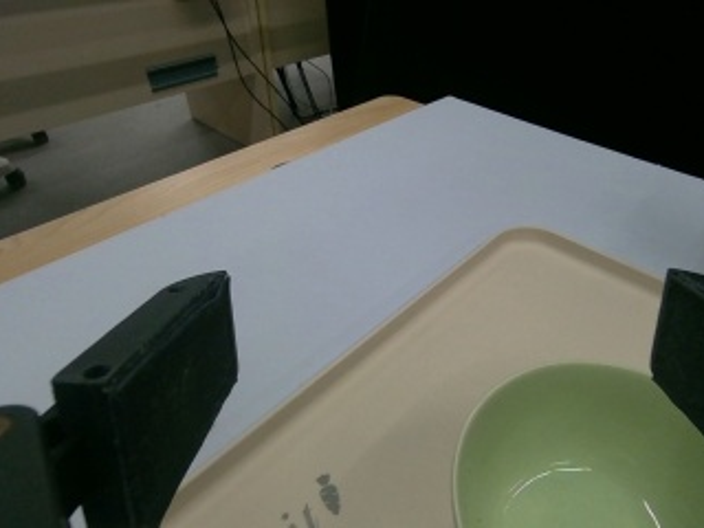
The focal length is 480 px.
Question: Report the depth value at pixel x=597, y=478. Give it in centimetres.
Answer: 21.5 cm

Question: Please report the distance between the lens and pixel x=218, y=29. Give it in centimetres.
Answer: 136.0 cm

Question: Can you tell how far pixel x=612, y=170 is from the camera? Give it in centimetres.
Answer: 46.1 cm

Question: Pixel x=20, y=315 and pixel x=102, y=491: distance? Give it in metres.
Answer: 0.317 m

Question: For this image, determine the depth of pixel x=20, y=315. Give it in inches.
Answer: 12.8 in

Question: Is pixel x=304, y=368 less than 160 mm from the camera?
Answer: no

